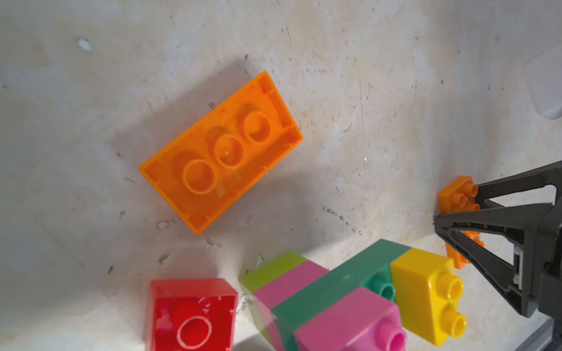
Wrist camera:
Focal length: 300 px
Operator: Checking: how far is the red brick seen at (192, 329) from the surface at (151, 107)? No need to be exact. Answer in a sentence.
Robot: Taking depth into account, the red brick seen at (192, 329) and the surface at (151, 107) are 0.08 m apart.
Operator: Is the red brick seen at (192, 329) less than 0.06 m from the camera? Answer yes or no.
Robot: no
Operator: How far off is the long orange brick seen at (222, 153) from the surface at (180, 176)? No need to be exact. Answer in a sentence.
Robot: Going straight from the surface at (180, 176) to the long orange brick seen at (222, 153) covers 0.02 m.
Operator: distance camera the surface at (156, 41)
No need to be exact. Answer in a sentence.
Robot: From where the picture was taken, the surface at (156, 41) is about 0.13 m away.
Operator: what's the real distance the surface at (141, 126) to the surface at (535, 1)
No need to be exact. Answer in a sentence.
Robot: The surface at (141, 126) and the surface at (535, 1) are 0.32 m apart.
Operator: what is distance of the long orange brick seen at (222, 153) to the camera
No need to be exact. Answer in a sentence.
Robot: The distance between the camera and the long orange brick seen at (222, 153) comes out to 0.13 m.
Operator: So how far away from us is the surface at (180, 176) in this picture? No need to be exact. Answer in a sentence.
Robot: Looking through the camera, the surface at (180, 176) is about 0.12 m away.
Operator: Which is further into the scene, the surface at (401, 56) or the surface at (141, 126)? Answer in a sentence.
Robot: From the camera's viewpoint, the farther of the surface at (401, 56) and the surface at (141, 126) is the surface at (401, 56).
